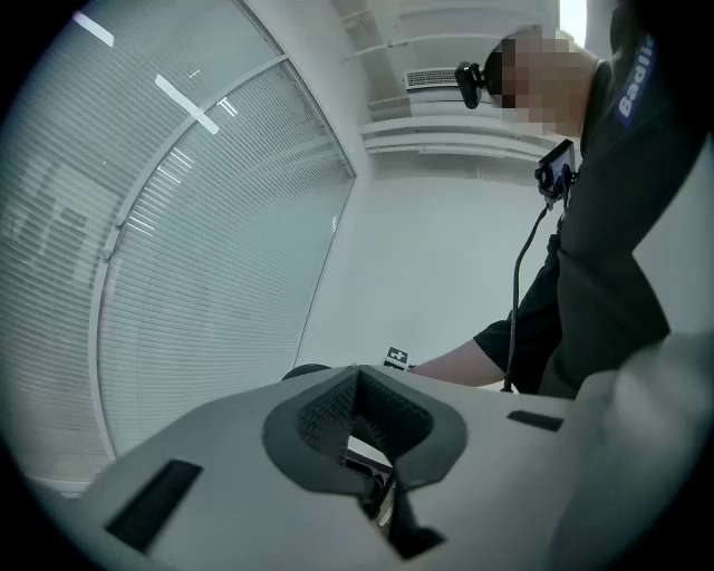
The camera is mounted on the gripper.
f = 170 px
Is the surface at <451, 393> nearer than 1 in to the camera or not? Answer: No
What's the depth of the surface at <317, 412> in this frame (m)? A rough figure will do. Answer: That's 0.06 m.
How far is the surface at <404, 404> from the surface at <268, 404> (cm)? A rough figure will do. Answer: Approximately 6 cm.
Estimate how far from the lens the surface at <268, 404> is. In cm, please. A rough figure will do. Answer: That's 6 cm.
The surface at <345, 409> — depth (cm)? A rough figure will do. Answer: It's 9 cm away.
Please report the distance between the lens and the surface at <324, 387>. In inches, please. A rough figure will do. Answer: 3 in or so.
